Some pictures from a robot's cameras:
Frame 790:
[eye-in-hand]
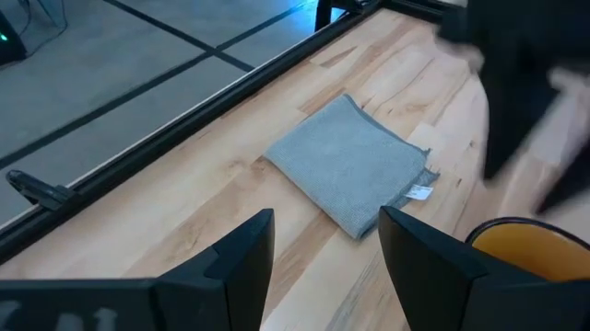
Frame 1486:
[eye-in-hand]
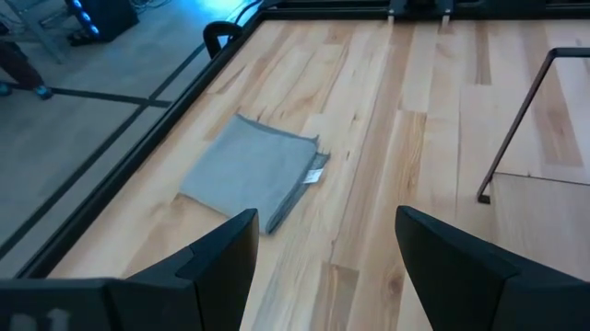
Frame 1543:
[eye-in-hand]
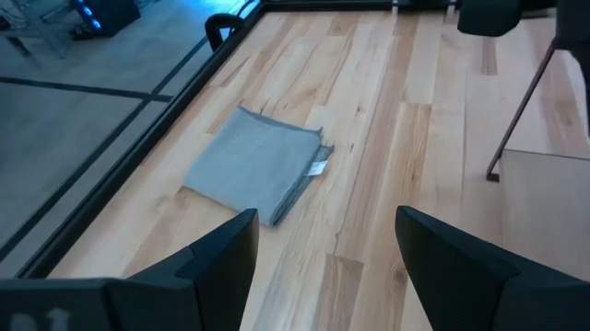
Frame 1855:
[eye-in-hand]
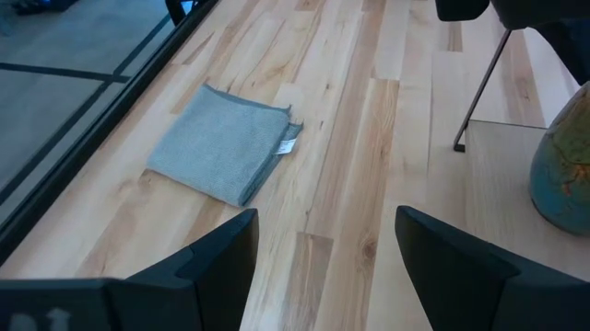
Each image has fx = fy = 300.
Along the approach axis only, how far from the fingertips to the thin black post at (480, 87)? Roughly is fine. 212 millimetres
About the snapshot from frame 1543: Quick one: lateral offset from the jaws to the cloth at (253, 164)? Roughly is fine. 70 millimetres to the left
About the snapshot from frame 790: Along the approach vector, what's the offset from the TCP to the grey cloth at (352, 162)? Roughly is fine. 241 millimetres
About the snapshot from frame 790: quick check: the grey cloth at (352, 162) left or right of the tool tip Right
